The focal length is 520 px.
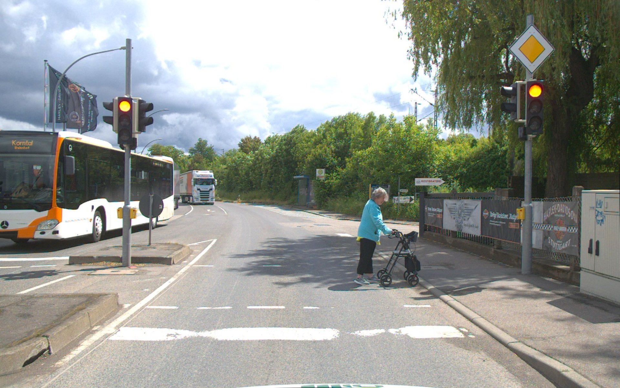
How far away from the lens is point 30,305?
614 centimetres

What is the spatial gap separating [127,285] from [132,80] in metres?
4.07

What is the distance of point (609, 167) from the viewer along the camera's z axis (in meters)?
20.4

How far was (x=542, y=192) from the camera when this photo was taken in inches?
872

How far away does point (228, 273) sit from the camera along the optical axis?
9762 millimetres

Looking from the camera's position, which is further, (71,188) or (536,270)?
(71,188)

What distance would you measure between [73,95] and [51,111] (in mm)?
3847

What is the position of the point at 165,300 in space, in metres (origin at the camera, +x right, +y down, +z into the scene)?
(-2.08, 1.45, 7.25)

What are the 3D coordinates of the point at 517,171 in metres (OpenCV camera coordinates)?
(8.22, -0.75, 21.18)

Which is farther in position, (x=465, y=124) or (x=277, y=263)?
(x=465, y=124)

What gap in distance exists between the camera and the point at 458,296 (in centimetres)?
735

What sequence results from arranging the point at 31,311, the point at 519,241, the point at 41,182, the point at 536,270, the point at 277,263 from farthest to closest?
the point at 41,182 → the point at 277,263 → the point at 519,241 → the point at 536,270 → the point at 31,311

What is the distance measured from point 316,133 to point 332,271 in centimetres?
4498

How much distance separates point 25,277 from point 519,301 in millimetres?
7950

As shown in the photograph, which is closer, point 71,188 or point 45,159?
point 45,159

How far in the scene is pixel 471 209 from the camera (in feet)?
42.2

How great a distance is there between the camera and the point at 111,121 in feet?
32.8

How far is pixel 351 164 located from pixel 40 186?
94.8ft

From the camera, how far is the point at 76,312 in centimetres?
580

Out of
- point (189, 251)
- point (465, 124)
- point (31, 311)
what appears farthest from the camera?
point (465, 124)

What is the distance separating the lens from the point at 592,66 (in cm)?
1838

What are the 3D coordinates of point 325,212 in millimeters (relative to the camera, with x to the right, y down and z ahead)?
(783, 1586, 40551)

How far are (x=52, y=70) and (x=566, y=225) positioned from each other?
1095 inches
